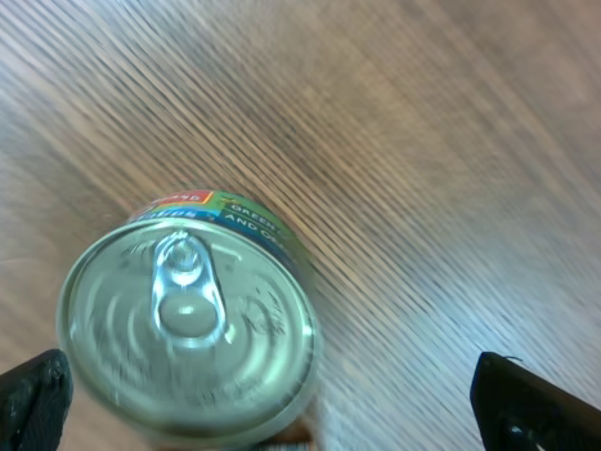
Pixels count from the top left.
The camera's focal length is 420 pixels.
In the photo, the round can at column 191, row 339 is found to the left of the gripper.
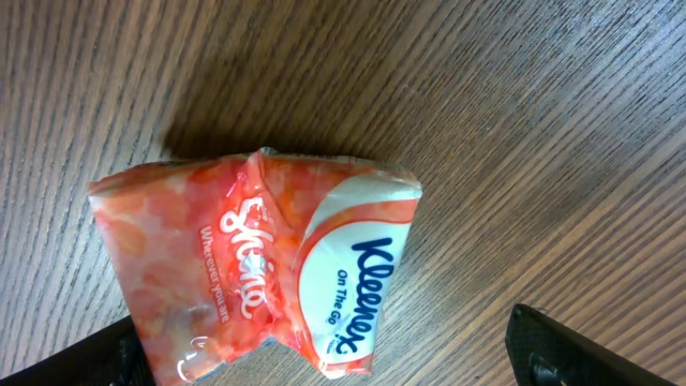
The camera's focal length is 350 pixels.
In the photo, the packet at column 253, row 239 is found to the left of the gripper.
